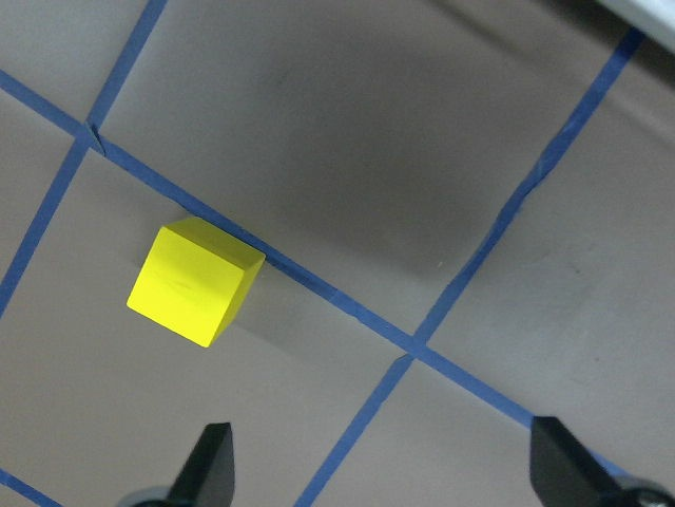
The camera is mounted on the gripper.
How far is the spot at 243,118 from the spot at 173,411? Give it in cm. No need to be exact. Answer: 20 cm
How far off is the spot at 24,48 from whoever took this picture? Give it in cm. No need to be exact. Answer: 29 cm
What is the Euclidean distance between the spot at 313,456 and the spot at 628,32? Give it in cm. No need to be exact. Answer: 32 cm
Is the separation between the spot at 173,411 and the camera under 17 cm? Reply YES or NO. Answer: NO
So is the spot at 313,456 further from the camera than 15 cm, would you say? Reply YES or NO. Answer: YES
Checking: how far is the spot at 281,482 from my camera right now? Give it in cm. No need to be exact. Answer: 33 cm
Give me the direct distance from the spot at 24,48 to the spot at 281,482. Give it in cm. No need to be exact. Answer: 32 cm
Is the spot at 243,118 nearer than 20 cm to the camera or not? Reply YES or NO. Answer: NO
